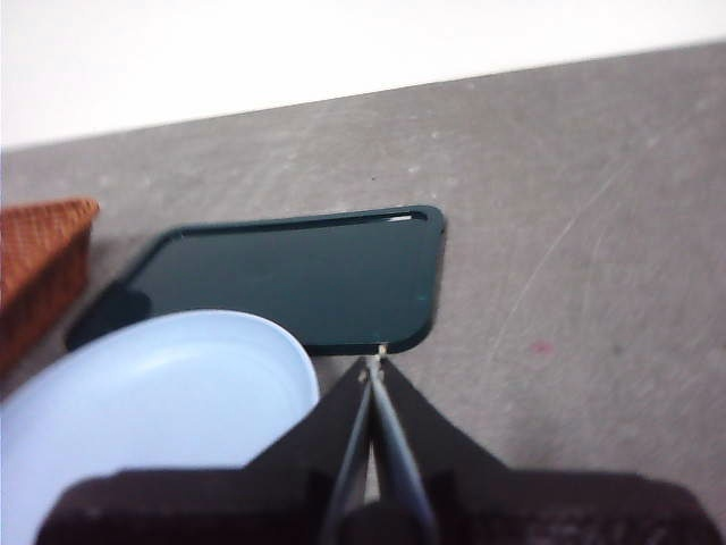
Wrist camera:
So is the plate @ column 197, row 388 closer to the fingertips, or the brown wicker basket @ column 43, row 288?
Answer: Between the plate @ column 197, row 388 and the brown wicker basket @ column 43, row 288, my fingertips are closest to the plate.
